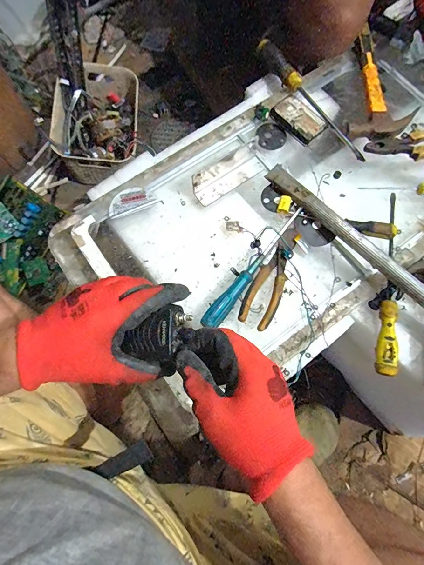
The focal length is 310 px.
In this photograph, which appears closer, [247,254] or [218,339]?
[218,339]

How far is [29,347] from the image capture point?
0.269m

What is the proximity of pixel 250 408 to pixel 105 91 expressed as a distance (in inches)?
37.89

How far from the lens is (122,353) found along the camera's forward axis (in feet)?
0.965

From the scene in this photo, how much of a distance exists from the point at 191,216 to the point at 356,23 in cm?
44.1

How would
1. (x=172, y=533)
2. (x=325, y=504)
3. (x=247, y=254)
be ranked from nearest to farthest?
(x=325, y=504) → (x=172, y=533) → (x=247, y=254)

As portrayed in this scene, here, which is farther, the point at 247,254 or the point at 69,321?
the point at 247,254

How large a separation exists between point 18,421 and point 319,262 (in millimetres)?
471

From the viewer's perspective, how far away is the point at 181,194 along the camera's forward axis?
53.4cm

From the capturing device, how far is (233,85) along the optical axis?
0.853 m

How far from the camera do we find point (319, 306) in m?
0.475

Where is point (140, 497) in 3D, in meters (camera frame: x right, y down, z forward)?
(-0.079, 0.240, 0.343)

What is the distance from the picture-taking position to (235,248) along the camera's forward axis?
1.652ft

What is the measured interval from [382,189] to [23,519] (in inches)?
25.39

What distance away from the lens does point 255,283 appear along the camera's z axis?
469 millimetres

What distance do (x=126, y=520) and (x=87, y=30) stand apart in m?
1.373

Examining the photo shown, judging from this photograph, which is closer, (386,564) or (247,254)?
(386,564)

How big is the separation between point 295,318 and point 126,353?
276mm

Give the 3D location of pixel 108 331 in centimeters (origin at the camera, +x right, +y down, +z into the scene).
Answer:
(-9.1, 4.3, 27.1)

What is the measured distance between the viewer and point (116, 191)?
0.530m

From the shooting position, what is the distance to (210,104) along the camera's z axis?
89.5 cm

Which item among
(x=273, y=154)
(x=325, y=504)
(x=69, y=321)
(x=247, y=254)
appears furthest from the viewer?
(x=273, y=154)

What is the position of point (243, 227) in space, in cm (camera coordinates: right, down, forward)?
(5.2, -9.2, 51.3)
